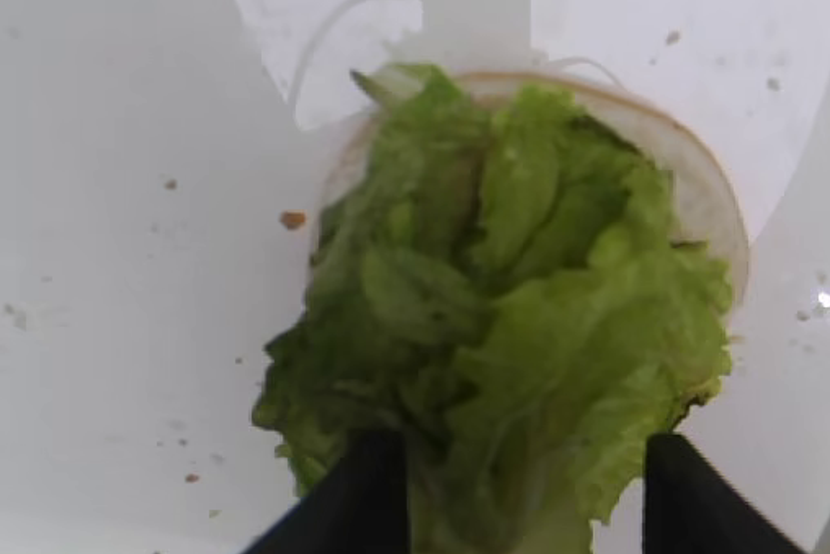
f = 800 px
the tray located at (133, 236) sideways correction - 3.1 in to the left
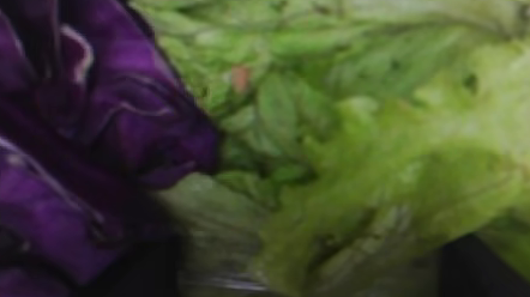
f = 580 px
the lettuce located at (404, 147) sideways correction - 0.6 in to the right
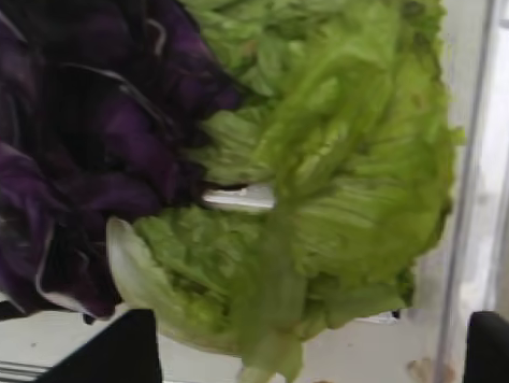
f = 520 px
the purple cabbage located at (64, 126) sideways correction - 3.0 in to the left
